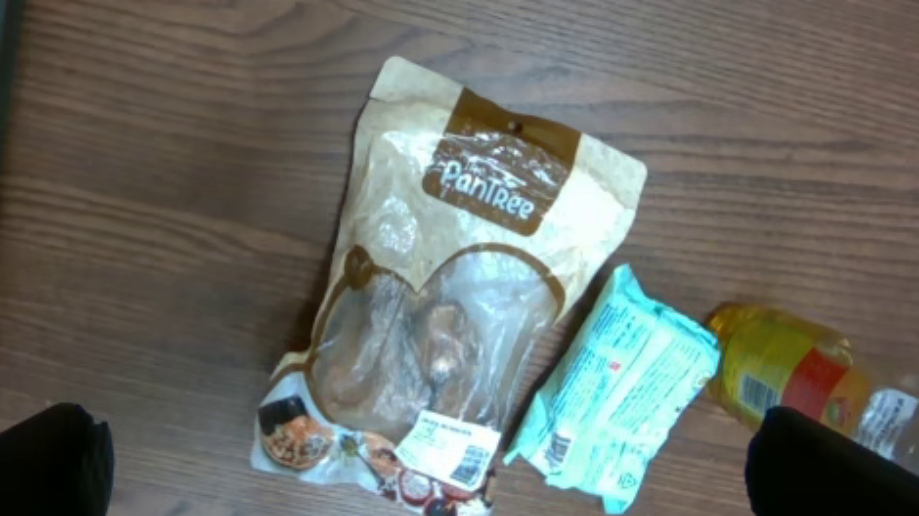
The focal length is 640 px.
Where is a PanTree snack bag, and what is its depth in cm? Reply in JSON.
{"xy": [493, 198], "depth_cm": 33.2}
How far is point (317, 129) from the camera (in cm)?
34.1
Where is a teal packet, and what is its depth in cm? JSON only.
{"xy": [636, 366], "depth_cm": 33.6}
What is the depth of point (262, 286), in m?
0.348
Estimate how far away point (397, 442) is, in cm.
32.4
